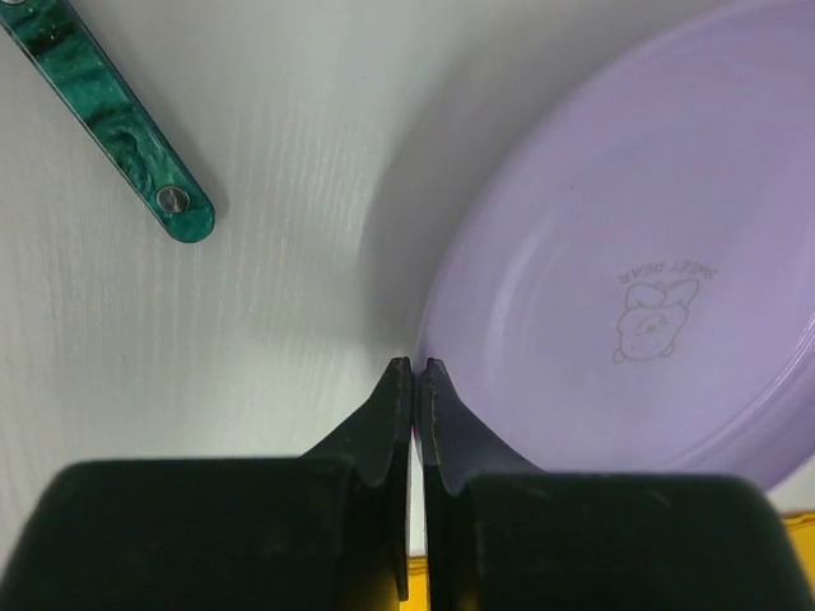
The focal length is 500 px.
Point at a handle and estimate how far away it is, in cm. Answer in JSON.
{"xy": [46, 28], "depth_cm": 9.6}
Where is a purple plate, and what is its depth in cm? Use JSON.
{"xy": [620, 311], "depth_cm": 16.6}
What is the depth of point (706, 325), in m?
0.180
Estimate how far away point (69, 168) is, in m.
0.115
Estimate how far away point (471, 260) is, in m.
0.147
